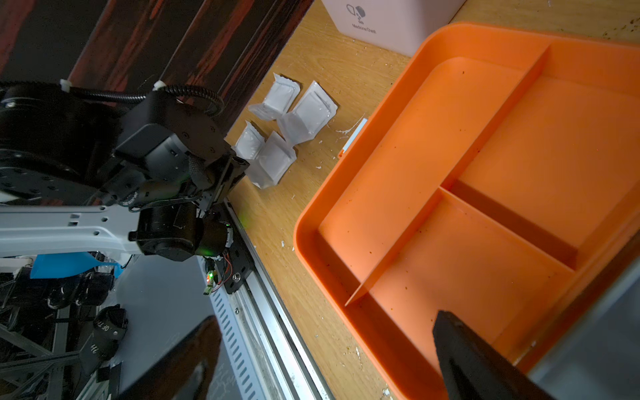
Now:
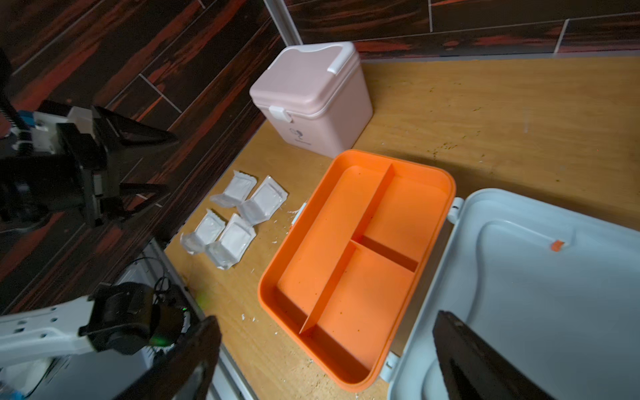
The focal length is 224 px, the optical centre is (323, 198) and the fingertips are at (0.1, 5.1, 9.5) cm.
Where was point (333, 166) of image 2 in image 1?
[416, 59]
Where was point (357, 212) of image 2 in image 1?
[456, 141]
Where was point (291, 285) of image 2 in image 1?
[337, 233]
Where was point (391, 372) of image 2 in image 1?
out of view
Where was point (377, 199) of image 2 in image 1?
[497, 121]
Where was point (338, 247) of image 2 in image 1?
[416, 193]
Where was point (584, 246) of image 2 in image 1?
out of view
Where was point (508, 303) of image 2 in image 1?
out of view
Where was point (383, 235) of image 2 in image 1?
[500, 186]
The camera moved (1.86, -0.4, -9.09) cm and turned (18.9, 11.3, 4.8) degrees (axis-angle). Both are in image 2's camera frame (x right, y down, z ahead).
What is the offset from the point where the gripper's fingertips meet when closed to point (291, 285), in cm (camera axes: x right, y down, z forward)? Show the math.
Same point in image 1: (337, 233)
Lens distortion: small, but non-square pixels can throw off triangulation
Estimated depth ≈ 27.7 cm
Right of the camera ≈ -4.0 cm
Down from the camera ≈ 10.1 cm
Offset = (right, down, depth) − fingertips = (-4.0, 10.1, 27.7) − (0.1, 5.1, 9.5) = (-4.1, 5.0, 18.2) cm
Between the fingers? no
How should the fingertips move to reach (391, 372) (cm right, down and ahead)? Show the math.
Same point in image 1: out of view, so can't triangulate
Estimated depth ≈ 17.7 cm
Right of the camera ≈ 5.3 cm
Down from the camera ≈ 12.9 cm
Offset = (right, down, depth) − fingertips = (5.3, 12.9, 17.7) − (0.1, 5.1, 9.5) = (5.2, 7.8, 8.2) cm
Between the fingers? no
